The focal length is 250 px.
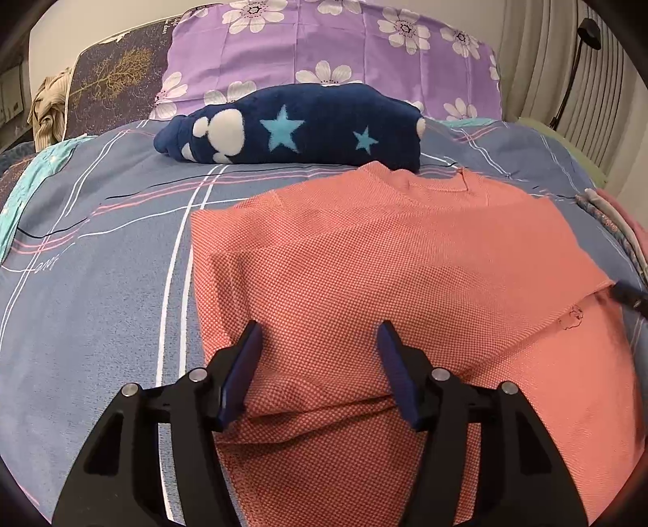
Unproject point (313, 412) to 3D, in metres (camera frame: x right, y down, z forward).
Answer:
(-0.003, 0.060, 0.088)

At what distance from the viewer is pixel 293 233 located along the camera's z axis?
6.17 inches

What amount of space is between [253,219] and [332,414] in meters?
0.129

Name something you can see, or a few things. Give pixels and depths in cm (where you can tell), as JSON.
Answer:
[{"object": "blue plaid bedspread", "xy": [89, 275]}, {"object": "salmon-pink knit shirt", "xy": [404, 264], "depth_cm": 14.0}, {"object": "purple flowered pillow", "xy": [331, 52], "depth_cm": 64.0}, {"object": "curtain", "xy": [568, 60]}]

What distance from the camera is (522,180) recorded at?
44.0 cm

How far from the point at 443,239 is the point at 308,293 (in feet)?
0.346

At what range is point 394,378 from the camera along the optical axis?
8.7cm

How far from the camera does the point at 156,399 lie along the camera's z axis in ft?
0.199

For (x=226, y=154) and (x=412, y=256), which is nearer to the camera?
(x=412, y=256)

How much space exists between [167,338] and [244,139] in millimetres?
247

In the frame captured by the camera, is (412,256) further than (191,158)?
No

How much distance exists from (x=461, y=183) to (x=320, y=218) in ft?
0.578

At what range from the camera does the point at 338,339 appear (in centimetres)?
11.0

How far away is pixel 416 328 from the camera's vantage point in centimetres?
11.5

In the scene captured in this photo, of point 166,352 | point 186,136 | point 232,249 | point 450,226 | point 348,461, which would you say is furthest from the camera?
point 186,136

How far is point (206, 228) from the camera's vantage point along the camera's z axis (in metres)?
0.149

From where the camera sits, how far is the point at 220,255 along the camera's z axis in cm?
12.9

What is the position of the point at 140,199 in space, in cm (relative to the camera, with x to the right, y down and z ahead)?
(-19.2, -6.9, 20.8)
